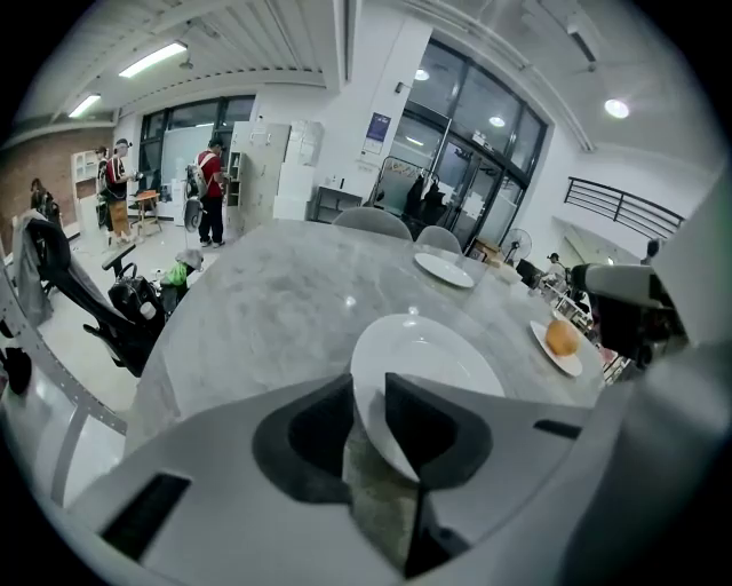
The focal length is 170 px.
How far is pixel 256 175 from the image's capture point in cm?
198.4

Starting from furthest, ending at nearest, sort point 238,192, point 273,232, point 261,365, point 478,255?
point 478,255 > point 238,192 > point 273,232 > point 261,365

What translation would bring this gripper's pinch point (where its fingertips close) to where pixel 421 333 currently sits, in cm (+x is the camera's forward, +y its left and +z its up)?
(6.8, -5.1, 0.6)

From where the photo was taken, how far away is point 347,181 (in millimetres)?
2577

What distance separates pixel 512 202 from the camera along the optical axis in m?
3.204

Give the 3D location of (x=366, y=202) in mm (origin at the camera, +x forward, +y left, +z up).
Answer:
(2716, 2, 1489)

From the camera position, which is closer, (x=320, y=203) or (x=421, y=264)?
(x=421, y=264)

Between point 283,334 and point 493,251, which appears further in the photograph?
point 493,251

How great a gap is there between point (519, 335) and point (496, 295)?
162 mm

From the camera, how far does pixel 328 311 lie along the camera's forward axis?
0.179 metres

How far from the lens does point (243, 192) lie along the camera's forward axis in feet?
6.795

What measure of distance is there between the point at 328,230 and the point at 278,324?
0.330m

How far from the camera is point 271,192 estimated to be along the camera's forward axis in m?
2.169

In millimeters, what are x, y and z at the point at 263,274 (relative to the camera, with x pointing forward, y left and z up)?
(200, 131, 21)

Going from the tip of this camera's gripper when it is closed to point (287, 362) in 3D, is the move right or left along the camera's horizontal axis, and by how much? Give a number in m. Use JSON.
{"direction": "left", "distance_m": 0.069}

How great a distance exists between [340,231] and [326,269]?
0.219 m

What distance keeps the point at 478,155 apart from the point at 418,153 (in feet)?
4.501

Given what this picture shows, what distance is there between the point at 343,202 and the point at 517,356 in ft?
9.819

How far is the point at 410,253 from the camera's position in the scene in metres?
0.443

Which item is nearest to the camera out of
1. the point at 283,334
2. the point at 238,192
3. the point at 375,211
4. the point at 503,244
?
the point at 283,334

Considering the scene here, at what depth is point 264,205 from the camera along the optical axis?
2.243 m

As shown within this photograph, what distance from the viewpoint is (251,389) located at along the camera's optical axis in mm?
95

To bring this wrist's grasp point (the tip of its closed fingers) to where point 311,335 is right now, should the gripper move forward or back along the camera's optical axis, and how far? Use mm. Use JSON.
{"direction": "forward", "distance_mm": 38}

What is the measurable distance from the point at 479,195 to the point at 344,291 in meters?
4.357

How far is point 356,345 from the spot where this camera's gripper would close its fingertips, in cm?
3.6

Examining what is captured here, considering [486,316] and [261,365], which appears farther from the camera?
[486,316]

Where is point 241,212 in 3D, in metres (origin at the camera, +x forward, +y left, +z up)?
(2.222, 1.960, 1.225)
